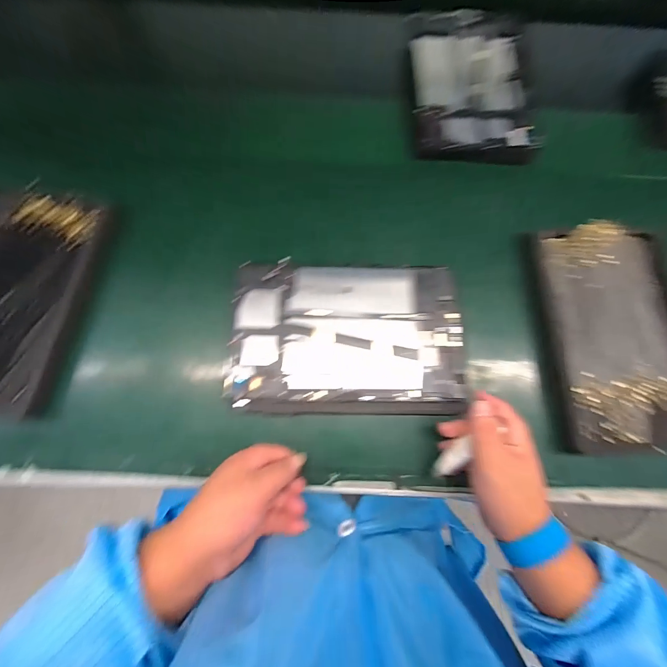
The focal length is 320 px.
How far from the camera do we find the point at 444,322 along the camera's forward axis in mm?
343

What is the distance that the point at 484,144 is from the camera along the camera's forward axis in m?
0.406

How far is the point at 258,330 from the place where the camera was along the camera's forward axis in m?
0.336

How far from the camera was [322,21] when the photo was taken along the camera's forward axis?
489mm

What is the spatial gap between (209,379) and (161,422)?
62 millimetres

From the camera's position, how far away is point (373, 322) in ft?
1.130

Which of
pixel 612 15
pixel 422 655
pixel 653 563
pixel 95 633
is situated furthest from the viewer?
pixel 653 563

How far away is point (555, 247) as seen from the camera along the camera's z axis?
36.0cm

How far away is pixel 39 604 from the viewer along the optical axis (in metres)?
0.202

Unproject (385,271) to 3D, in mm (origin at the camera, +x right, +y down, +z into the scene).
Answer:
(58, -69, 352)

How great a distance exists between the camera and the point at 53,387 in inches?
12.59

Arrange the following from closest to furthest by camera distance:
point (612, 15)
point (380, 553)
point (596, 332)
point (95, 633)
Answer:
point (95, 633), point (380, 553), point (596, 332), point (612, 15)

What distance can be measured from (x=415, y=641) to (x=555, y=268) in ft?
1.220

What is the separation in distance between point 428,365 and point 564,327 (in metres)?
0.157

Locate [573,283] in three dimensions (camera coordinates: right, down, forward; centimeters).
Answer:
(26.6, -5.6, 34.8)

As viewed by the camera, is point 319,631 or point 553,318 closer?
point 319,631

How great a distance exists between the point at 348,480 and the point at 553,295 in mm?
301

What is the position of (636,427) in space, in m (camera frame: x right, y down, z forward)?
(0.306, 0.094, 0.321)

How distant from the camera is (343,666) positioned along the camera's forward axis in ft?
0.638

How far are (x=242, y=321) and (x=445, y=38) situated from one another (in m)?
0.479

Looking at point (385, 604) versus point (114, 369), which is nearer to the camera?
point (385, 604)

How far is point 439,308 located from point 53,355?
1.324 feet

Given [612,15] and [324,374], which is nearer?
[324,374]
